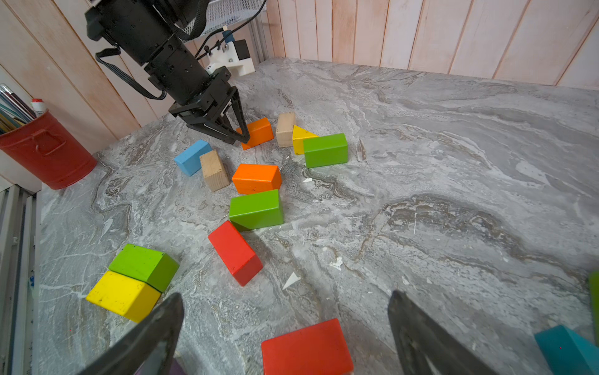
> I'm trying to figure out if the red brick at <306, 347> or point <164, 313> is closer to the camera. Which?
point <164, 313>
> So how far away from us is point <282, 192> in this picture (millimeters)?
292
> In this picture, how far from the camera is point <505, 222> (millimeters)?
205
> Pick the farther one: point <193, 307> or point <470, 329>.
point <193, 307>
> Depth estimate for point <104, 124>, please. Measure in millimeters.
534
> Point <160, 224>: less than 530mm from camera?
yes
